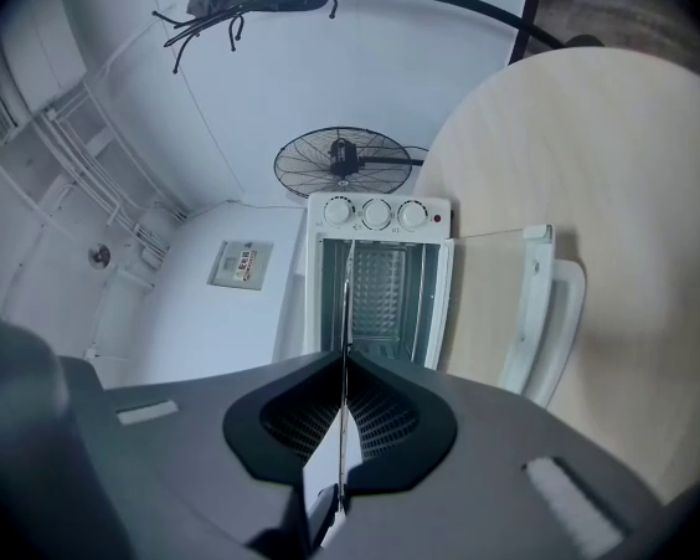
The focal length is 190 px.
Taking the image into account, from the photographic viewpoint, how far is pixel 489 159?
0.633 feet

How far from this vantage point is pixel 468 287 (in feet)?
0.884

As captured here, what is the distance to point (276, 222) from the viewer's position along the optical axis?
158.5 centimetres

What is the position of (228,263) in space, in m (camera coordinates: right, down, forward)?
(-1.054, -0.126, 1.473)

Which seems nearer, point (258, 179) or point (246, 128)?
point (246, 128)

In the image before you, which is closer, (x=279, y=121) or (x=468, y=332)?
(x=468, y=332)

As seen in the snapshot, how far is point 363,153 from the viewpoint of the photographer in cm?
92.9

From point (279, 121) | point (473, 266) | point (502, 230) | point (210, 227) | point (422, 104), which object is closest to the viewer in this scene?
point (502, 230)

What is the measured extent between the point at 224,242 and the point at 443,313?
1.857 metres

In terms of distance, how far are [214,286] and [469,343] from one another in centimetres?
171.7

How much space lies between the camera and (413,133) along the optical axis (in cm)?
96.7

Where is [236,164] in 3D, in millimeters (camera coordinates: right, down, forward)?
(-961, -953, 1269)

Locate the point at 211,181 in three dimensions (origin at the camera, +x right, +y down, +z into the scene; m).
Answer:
(-1.336, -0.916, 1.422)

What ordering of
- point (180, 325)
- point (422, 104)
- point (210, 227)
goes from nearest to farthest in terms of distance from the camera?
point (422, 104), point (180, 325), point (210, 227)

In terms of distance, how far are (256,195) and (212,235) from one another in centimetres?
58.4

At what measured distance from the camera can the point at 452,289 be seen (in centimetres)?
31.8

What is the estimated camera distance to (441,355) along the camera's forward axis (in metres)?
0.343

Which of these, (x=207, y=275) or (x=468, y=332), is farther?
(x=207, y=275)

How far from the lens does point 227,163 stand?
4.102ft

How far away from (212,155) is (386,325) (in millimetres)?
1816

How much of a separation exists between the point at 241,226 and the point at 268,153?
0.740 meters

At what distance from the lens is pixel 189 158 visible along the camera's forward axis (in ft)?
3.782

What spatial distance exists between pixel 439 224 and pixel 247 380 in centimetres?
32.9
